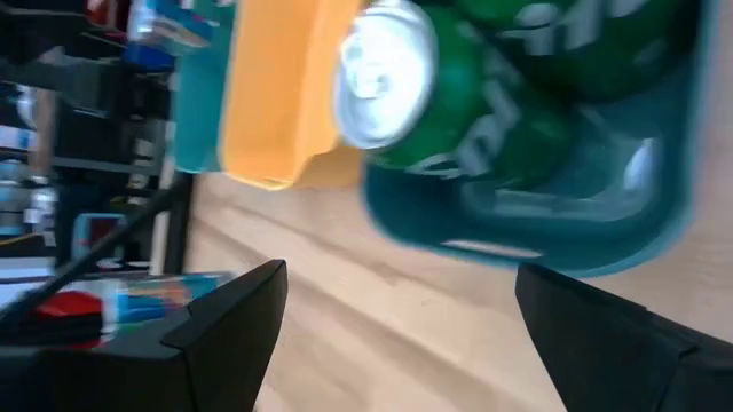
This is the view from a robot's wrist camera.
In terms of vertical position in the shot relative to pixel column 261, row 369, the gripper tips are further up.
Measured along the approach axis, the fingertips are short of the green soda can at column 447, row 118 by 38 mm.
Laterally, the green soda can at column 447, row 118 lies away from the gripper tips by 17 mm to the right.
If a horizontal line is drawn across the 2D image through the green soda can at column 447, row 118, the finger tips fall below it.
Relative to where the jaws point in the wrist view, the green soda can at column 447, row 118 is 39 mm up.
